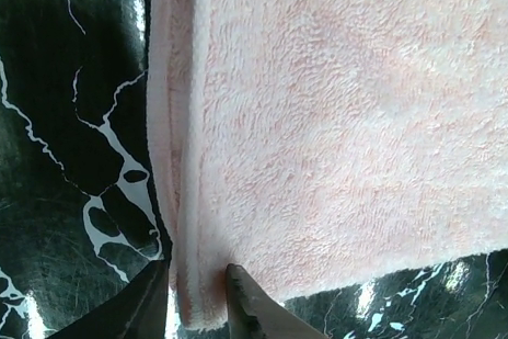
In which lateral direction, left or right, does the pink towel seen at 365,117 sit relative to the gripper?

right

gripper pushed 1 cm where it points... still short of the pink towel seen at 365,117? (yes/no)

yes

